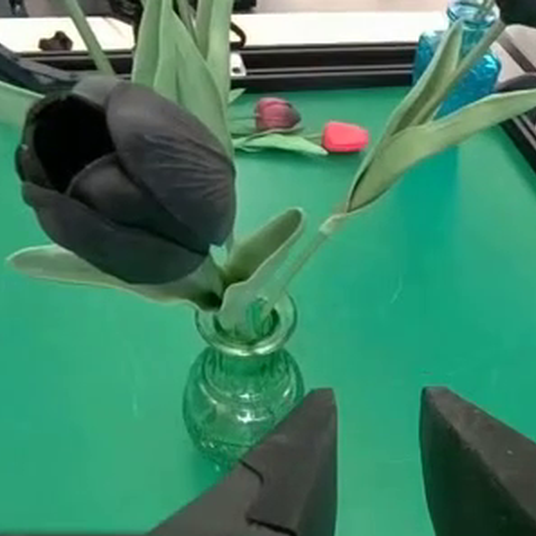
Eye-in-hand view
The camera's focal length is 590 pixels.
If a cord tied at the lens exactly reached the near-black flower at (123, 161), would it be too short for the green vase at (242, 385)?

yes

Would shoving the near-black flower at (123, 161) leftward bring it closer to the middle of the picture?

no

